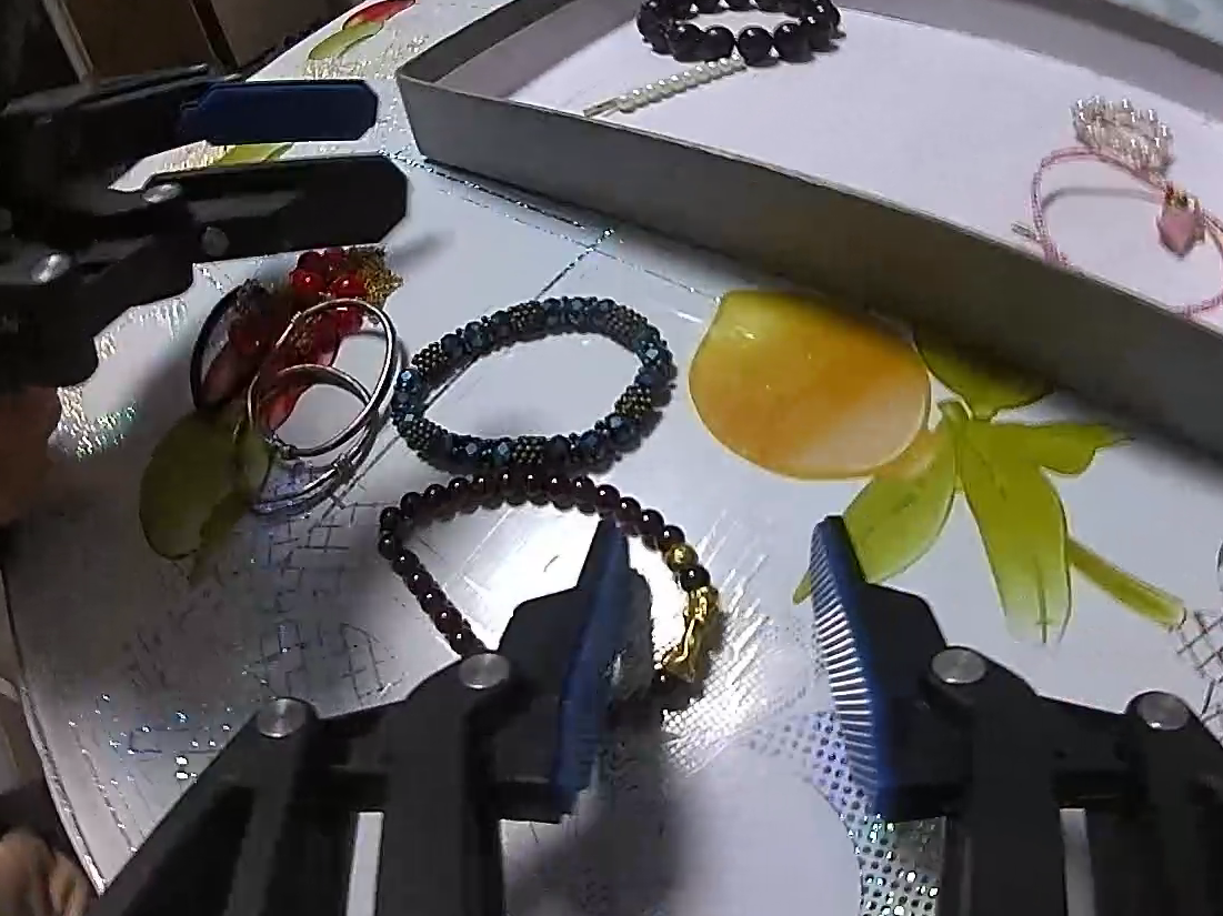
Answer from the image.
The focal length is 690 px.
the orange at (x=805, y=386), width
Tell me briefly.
About 0.056 meters across.

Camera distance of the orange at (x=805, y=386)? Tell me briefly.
0.155 meters from the camera.

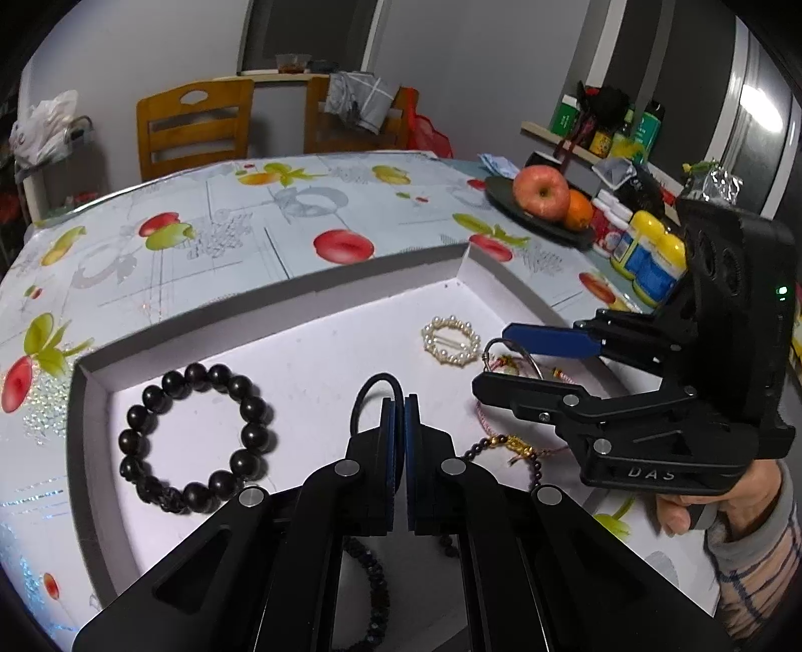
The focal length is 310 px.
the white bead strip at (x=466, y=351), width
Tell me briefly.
About 0.042 meters across.

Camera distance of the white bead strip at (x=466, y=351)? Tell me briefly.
0.206 meters from the camera.

